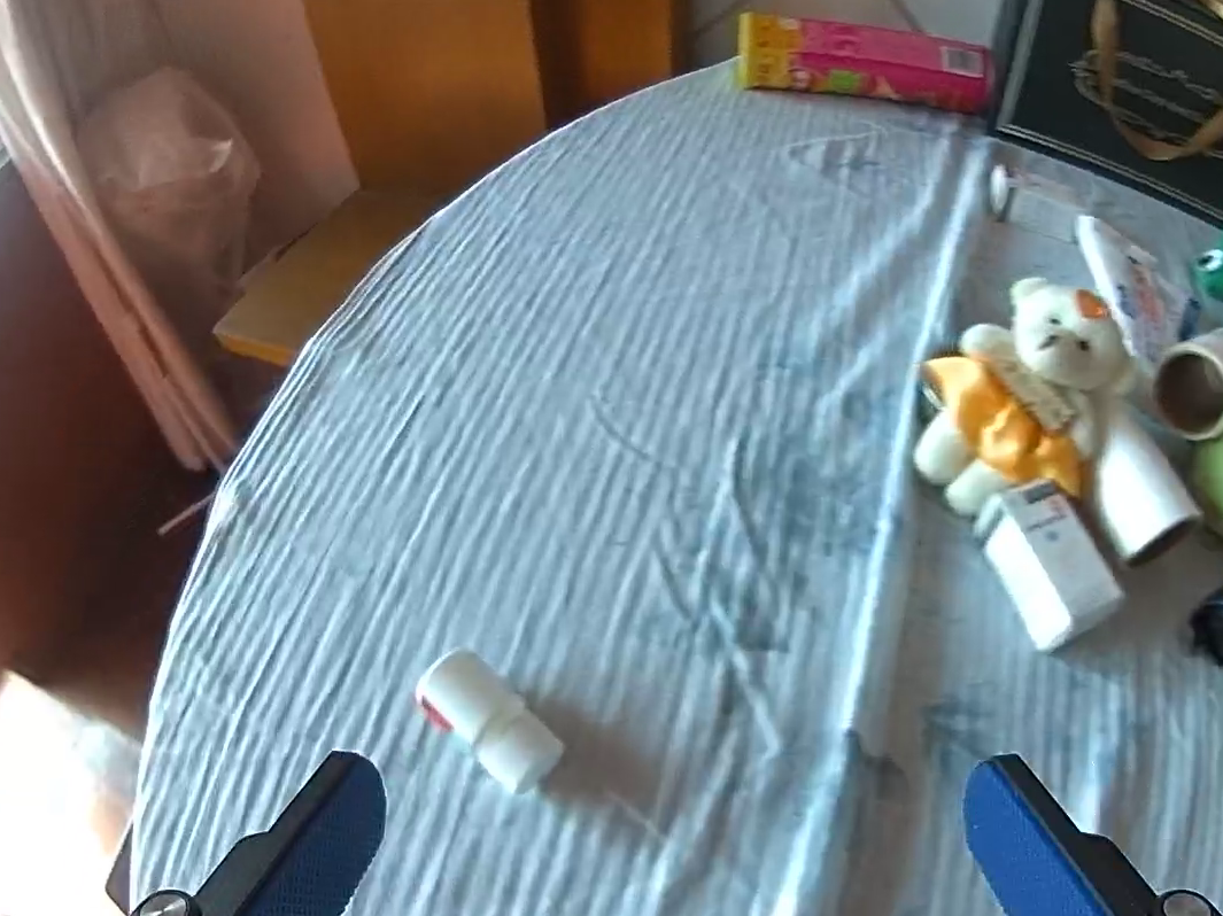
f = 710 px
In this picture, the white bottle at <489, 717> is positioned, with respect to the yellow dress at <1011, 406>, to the left.
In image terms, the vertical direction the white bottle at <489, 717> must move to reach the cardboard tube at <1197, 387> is up.
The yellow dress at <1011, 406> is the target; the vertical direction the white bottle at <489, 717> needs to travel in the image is up.
